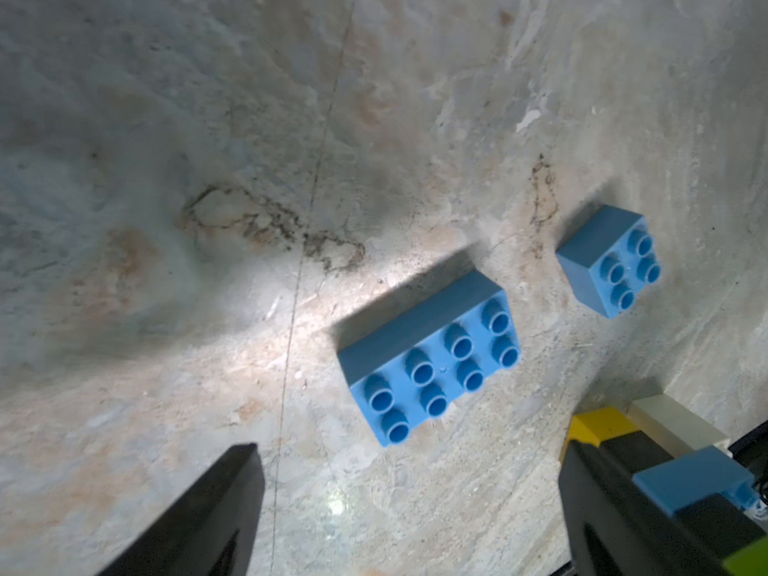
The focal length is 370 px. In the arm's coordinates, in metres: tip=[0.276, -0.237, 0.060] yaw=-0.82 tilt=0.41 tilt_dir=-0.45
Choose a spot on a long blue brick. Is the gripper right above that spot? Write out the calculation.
Long blue brick: at (430, 358)
Spot straight below the gripper: (372, 379)
Gap right in the image: about 0.022 m
Gap up in the image: about 0.003 m
Image right, in the arm's axes = (cos(yaw), sin(yaw)) = (cos(-0.82), sin(-0.82)) = (0.682, -0.731)
Image up, in the arm's axes = (-sin(yaw), cos(yaw)) = (0.731, 0.682)
Move = gap right * image right + gap up * image up = 0.022 * (0.682, -0.731) + 0.003 * (0.731, 0.682) = (0.017, -0.014) m
Target = tip + move = (0.276, -0.237) + (0.017, -0.014) = (0.293, -0.251) m
Length of the move = sqrt(0.017^2 + (-0.014)^2) = 0.022 m
Lined up (within 0.02 m)? 0.022 >= 0.02, so no
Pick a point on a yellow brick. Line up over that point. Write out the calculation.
Yellow brick: at (598, 424)
Spot straight below the gripper: (372, 379)
Gap right in the image: about 0.129 m
Gap up in the image: about -0.071 m
Image right, in the arm's axes = (cos(yaw), sin(yaw)) = (cos(-0.82), sin(-0.82)) = (0.682, -0.731)
Image up, in the arm's axes = (-sin(yaw), cos(yaw)) = (0.731, 0.682)
Move = gap right * image right + gap up * image up = 0.129 * (0.682, -0.731) + (-0.071) * (0.731, 0.682) = (0.036, -0.143) m
Target = tip + move = (0.276, -0.237) + (0.036, -0.143) = (0.312, -0.380) m
Length of the move = sqrt(0.036^2 + (-0.143)^2) = 0.147 m
Lined up before moving (within 0.02 m)? 0.147 >= 0.02, so no
